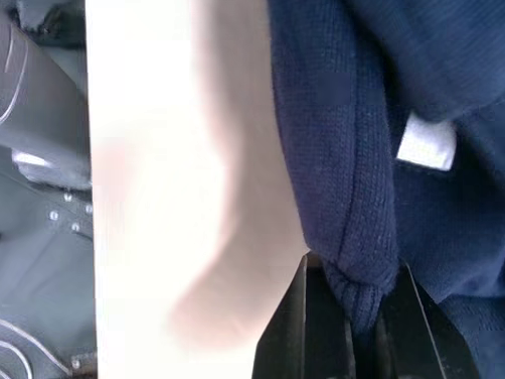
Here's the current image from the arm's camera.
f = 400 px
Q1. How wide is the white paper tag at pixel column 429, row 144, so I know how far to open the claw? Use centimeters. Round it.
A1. 1 centimeter.

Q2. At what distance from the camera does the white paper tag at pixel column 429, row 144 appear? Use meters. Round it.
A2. 0.08 meters.

